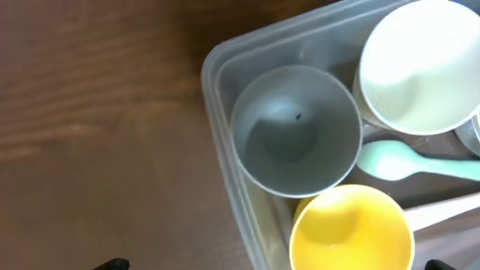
1. Judging by the image, how wide do you think the grey cup near (297, 124) is?
I'd estimate 7 centimeters.
2. The yellow cup near (353, 238) and the grey cup near (297, 124): distance?
That's roughly 9 centimeters.
